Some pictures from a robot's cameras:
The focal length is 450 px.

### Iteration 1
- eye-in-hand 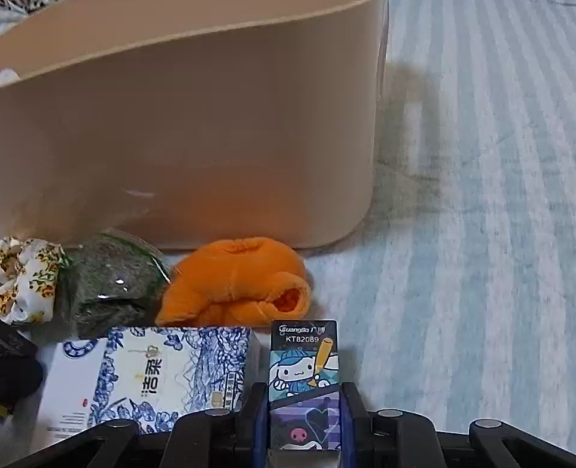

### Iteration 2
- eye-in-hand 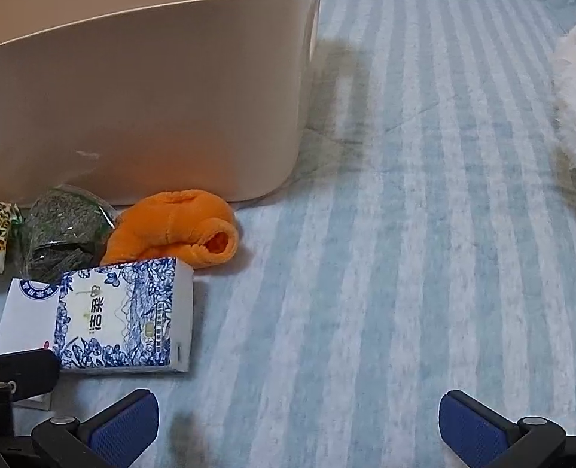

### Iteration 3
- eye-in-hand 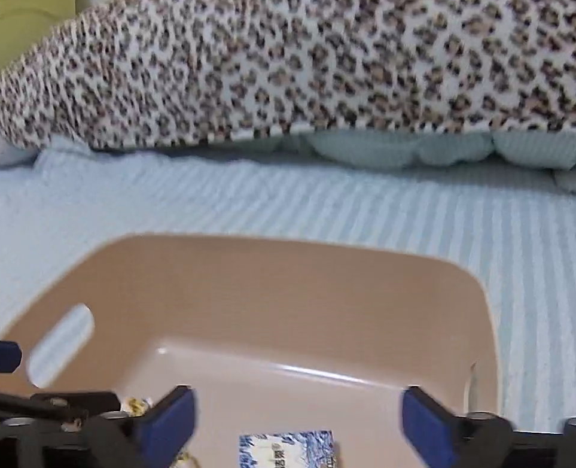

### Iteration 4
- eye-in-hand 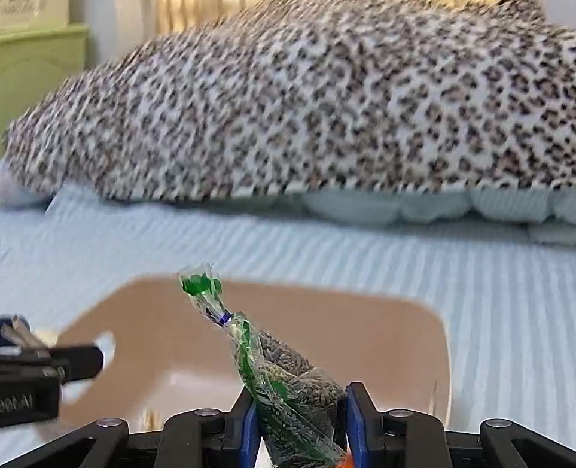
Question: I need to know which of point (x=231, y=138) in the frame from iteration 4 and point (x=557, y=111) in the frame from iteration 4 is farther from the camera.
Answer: point (x=231, y=138) in the frame from iteration 4

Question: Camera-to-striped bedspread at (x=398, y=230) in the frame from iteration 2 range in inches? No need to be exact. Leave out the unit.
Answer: 9

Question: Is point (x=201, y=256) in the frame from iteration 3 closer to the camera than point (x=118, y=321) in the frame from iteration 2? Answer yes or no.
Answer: No.

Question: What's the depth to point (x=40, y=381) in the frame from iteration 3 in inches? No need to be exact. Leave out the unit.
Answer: 14

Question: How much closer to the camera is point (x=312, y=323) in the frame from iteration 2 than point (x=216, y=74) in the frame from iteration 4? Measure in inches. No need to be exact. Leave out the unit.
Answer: 24

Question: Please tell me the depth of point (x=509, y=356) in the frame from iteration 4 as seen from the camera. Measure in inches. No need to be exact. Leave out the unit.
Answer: 17

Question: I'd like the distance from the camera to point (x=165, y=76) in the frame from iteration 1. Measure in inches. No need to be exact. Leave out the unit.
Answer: 6

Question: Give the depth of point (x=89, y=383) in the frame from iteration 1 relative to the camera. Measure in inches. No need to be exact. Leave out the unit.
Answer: 7

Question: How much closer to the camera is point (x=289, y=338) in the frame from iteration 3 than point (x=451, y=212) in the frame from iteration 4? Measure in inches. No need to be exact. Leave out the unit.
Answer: 16

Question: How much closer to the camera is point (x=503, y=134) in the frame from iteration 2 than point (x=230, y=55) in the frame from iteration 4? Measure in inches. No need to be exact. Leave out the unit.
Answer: 21

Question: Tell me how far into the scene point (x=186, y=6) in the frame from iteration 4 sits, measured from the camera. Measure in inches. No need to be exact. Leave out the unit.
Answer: 72

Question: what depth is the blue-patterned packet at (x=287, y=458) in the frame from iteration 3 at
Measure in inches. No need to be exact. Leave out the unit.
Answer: 10

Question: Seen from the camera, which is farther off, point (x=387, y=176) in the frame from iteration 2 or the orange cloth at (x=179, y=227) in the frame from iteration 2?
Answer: point (x=387, y=176) in the frame from iteration 2

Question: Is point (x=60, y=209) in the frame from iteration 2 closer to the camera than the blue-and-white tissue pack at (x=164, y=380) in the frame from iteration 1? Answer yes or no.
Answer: No.

